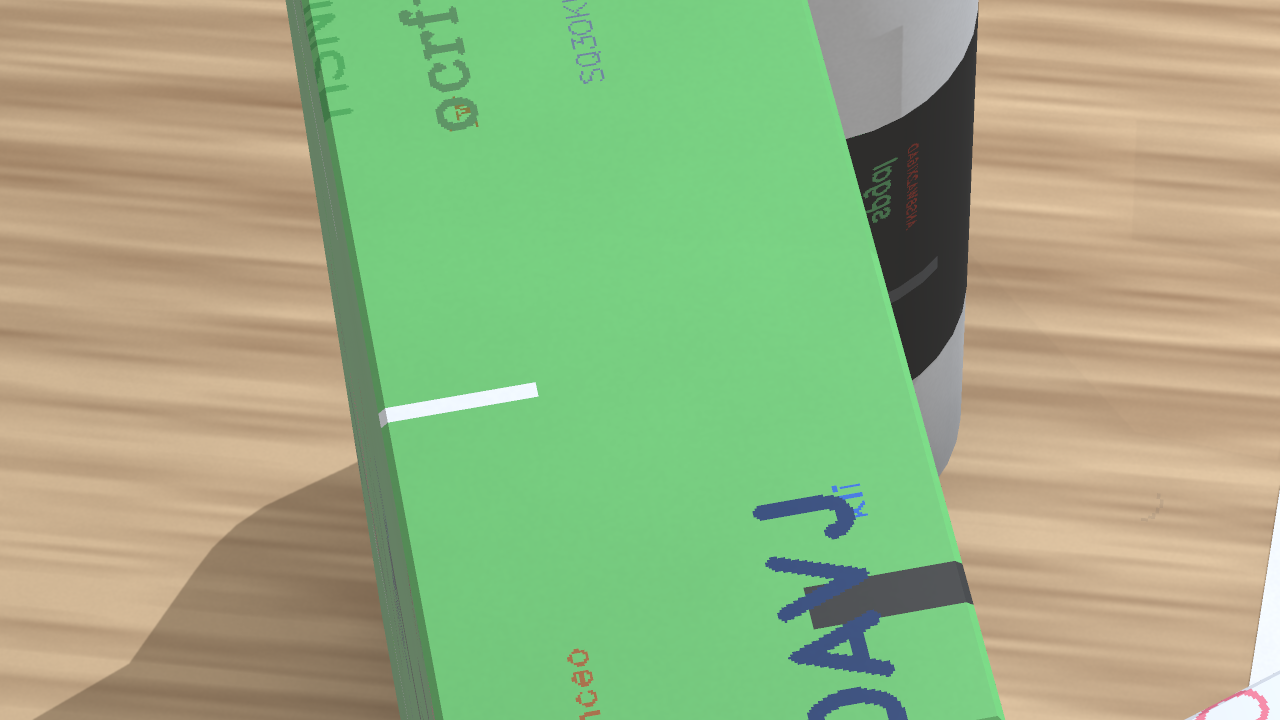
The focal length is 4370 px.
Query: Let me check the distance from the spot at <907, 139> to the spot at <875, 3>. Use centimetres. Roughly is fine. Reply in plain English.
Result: The straight-line distance between the spot at <907, 139> and the spot at <875, 3> is 4 cm.
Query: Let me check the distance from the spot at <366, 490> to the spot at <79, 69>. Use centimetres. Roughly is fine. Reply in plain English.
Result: The straight-line distance between the spot at <366, 490> and the spot at <79, 69> is 20 cm.
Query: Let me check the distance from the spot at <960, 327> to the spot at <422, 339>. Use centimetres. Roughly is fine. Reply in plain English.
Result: The straight-line distance between the spot at <960, 327> and the spot at <422, 339> is 30 cm.
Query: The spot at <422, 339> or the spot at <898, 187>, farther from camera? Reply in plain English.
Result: Depth comparison of the spot at <422, 339> and the spot at <898, 187>: the farther is the spot at <898, 187>.
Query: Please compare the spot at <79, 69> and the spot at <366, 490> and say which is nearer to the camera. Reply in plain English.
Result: Out of the spot at <79, 69> and the spot at <366, 490>, closest to the camera is the spot at <366, 490>.
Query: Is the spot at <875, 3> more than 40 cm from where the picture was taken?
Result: Yep.
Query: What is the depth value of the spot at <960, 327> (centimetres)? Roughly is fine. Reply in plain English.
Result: The range from the camera to the spot at <960, 327> is 76 cm.
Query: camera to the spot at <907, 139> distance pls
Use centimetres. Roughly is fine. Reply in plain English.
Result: In this image, the depth of the spot at <907, 139> is roughly 69 cm.
